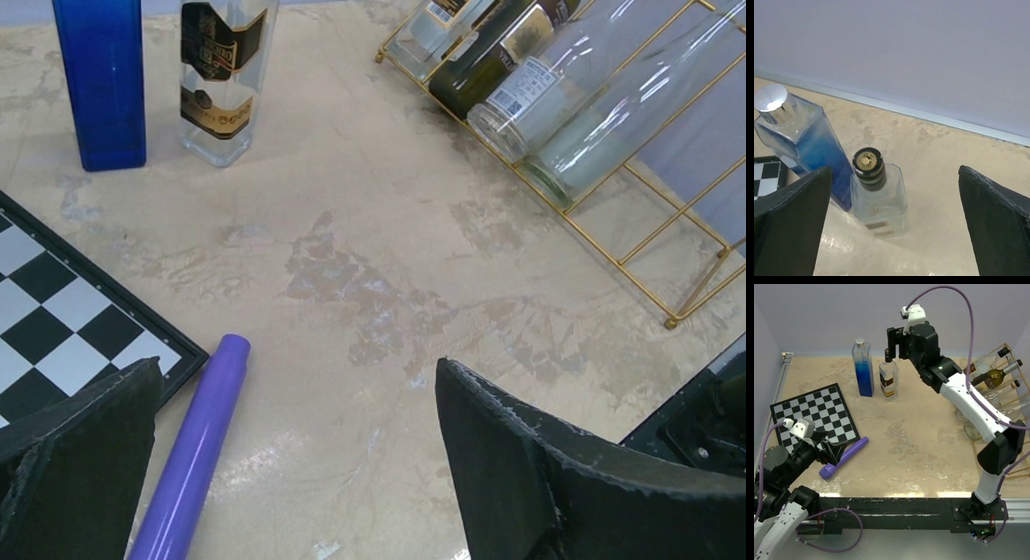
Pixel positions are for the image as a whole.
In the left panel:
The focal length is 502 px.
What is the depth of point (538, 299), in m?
0.536
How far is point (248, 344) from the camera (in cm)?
40.1
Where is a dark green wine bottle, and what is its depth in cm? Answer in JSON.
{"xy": [481, 53], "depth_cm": 60.6}
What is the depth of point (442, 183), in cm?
59.8
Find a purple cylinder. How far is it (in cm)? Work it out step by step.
Pixel: (195, 454)
Edge pixels: (174, 443), (218, 460)
Size in pixels = √((218 − 174)² + (460 − 443)²) = 47 px
Actual size ≈ 3.1 cm
Depth = focal length × actual size / size in pixels = 502 × 3.1 / 47 = 33.1 cm
